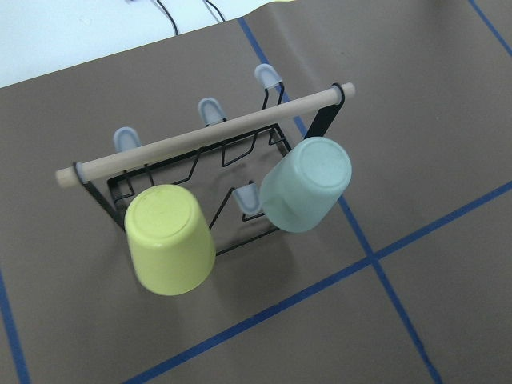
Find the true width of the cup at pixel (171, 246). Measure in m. 0.06 m
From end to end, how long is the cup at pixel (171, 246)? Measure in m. 0.10 m
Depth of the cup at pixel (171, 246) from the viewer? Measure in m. 0.28 m
